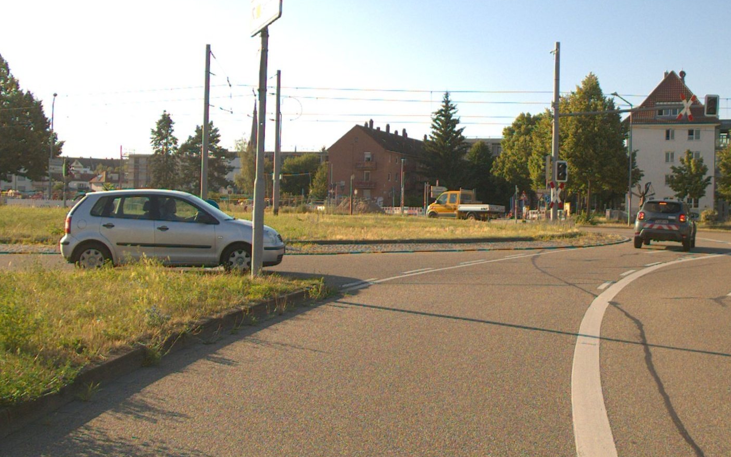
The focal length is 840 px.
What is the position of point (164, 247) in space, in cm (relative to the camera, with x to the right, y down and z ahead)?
(-344, 31, 1478)

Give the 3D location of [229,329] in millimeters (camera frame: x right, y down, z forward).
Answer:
(-1450, 1030, 9173)

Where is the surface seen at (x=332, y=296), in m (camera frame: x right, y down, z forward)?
(-0.47, 0.95, 12.36)

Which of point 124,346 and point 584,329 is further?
point 584,329

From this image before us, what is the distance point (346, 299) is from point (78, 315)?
15.0 ft

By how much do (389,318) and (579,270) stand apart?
894cm

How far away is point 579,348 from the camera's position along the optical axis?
346 inches

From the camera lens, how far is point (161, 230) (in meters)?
14.7

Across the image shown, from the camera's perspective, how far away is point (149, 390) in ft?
20.8

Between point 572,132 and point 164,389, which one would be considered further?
point 572,132

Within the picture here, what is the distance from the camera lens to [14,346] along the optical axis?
21.7 ft

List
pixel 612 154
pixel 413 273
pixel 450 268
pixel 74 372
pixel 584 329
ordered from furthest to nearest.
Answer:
pixel 612 154
pixel 450 268
pixel 413 273
pixel 584 329
pixel 74 372

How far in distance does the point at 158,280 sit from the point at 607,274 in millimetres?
10581

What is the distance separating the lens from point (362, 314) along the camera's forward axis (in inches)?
423

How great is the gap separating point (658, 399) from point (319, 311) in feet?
16.9

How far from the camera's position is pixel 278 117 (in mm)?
52589

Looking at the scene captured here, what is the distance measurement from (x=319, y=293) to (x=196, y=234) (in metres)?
3.77

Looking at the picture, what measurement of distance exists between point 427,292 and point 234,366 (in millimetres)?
6444

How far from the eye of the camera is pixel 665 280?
54.5ft

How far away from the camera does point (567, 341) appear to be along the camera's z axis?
9304 millimetres

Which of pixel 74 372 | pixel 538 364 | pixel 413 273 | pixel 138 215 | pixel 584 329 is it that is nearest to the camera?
pixel 74 372

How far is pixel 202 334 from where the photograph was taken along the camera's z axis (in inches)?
337

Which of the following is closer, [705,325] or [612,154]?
[705,325]
